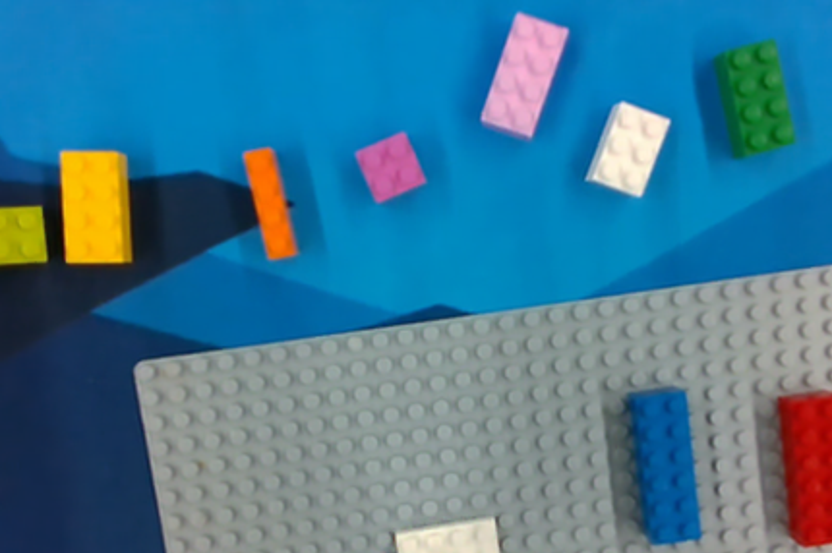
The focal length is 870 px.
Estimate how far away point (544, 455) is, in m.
0.284
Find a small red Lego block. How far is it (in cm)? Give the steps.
Location: (811, 412)
Edge pixels: (808, 395), (821, 543)
Apparent size = √((821 − 808)² + (543 − 395)²) = 149 px
Physical size ≈ 4.7 cm
Distance = focal length × physical size / apparent size = 870 × 4.7 / 149 = 27.4 cm
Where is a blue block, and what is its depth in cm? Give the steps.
Location: (656, 407)
Edge pixels: (656, 391), (673, 541)
Apparent size = √((673 − 656)² + (541 − 391)²) = 151 px
Physical size ≈ 4.8 cm
Distance = focal length × physical size / apparent size = 870 × 4.8 / 151 = 27.7 cm
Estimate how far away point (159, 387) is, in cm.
27.5
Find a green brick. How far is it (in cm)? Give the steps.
Location: (755, 107)
Edge pixels: (744, 47), (765, 152)
Apparent size = √((765 − 744)² + (152 − 47)²) = 107 px
Physical size ≈ 3.2 cm
Distance = focal length × physical size / apparent size = 870 × 3.2 / 107 = 26.0 cm
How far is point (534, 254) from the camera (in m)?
0.276
